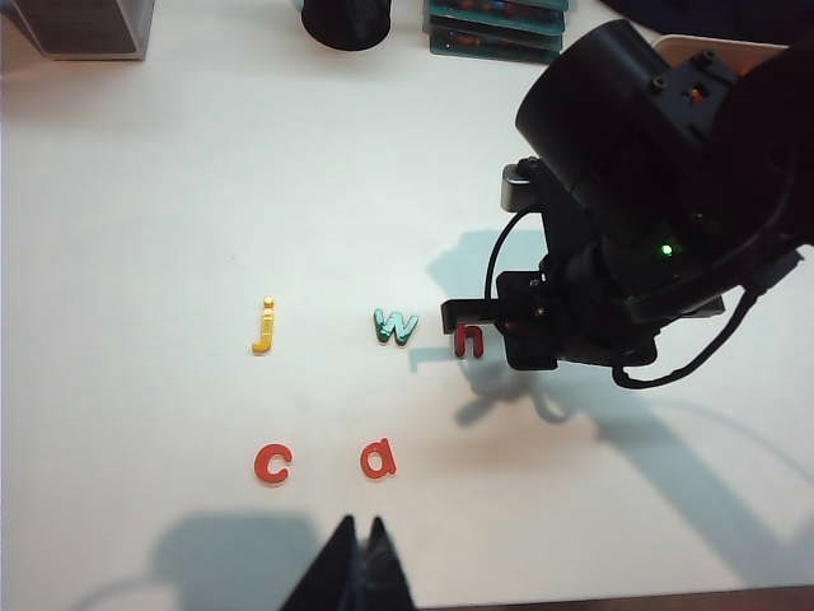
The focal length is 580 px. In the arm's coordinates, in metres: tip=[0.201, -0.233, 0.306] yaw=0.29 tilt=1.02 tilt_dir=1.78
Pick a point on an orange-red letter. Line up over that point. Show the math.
Orange-red letter: at (379, 448)
Where the gripper would land: (336, 606)
Error right in the image ≈ 0.020 m
Error up in the image ≈ 0.091 m
Image right, in the arm's axes = (cos(yaw), sin(yaw)) = (cos(0.29), sin(0.29)) = (0.958, 0.286)
Image up, in the arm's axes = (-sin(yaw), cos(yaw)) = (-0.286, 0.958)
Move = error right × image right + error up × image up = 0.020 × (0.958, 0.286) + 0.091 × (-0.286, 0.958) = (-0.007, 0.093) m
New position = tip + move = (0.201, -0.233) + (-0.007, 0.093) = (0.194, -0.140) m
Distance to move = √((-0.007)² + 0.093²) = 0.093 m
Lined up to begin with (within 0.02 m)? 0.093 ≥ 0.02, so no
